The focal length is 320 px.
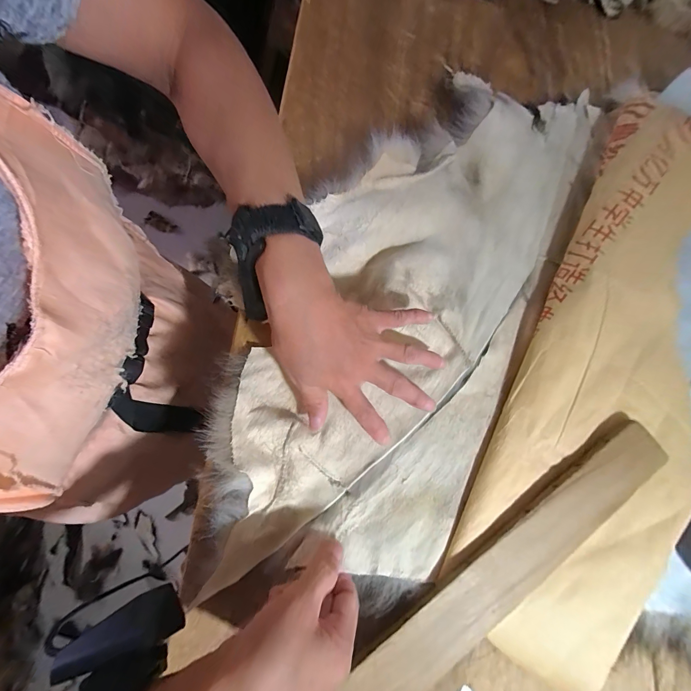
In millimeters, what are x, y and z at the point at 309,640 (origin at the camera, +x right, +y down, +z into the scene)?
(-21, 174, 188)

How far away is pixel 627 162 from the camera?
1.145 ft

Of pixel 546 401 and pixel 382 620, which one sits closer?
pixel 382 620

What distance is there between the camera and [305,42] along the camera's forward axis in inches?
15.31

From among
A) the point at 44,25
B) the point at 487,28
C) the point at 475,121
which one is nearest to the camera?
the point at 44,25

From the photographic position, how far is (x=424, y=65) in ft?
1.275

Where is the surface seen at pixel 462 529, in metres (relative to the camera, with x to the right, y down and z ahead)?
(0.100, 0.157, 0.272)

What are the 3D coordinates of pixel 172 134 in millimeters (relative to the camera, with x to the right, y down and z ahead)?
(-627, -763, 1153)

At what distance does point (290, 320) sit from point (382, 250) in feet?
0.523

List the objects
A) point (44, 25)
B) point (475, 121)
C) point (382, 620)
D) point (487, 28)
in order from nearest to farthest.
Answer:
point (44, 25) < point (382, 620) < point (475, 121) < point (487, 28)

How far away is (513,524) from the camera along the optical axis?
0.874 ft

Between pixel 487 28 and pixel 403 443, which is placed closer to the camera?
pixel 403 443

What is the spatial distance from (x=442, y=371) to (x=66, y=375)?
29.0 centimetres

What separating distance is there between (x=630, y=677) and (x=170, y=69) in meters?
0.600

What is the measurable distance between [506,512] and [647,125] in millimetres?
450

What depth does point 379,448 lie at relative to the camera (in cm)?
28.5

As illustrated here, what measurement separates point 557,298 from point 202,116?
345 mm

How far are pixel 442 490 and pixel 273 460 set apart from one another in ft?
0.495

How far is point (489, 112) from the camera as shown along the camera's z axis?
334mm

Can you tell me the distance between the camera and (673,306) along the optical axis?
32.5cm

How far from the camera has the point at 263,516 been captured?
263 millimetres

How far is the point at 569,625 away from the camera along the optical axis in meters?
0.259

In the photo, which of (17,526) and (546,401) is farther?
(17,526)
